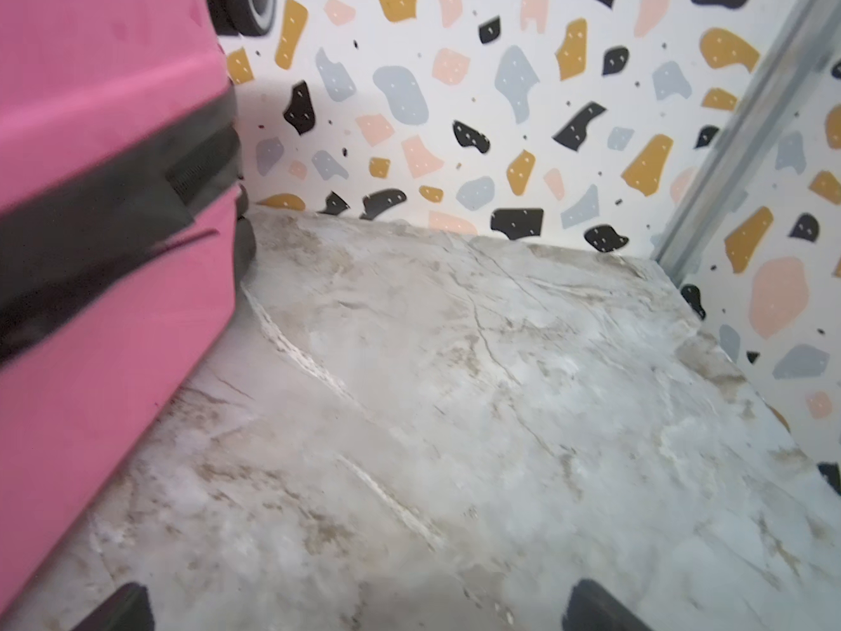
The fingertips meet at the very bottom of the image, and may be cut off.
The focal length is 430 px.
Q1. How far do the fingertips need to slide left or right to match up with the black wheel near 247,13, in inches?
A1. 2.6 inches left, approximately.

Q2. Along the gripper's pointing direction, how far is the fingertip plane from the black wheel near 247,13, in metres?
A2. About 0.238 metres along the axis.

